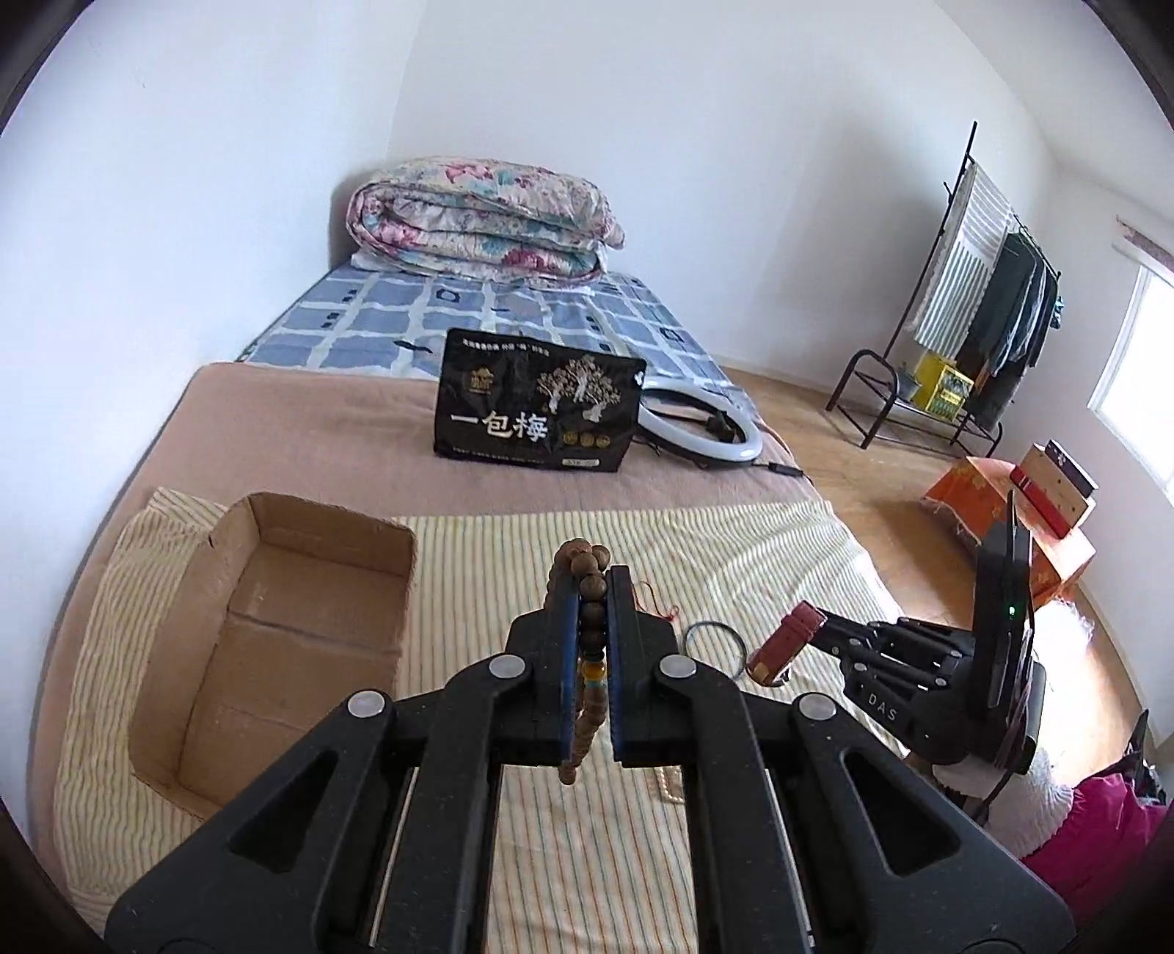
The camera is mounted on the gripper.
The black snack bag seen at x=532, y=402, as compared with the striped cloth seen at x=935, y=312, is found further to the left in the image.
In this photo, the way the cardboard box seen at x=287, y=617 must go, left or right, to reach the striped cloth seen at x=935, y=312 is right.
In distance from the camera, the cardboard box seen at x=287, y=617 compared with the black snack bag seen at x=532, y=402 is closer.
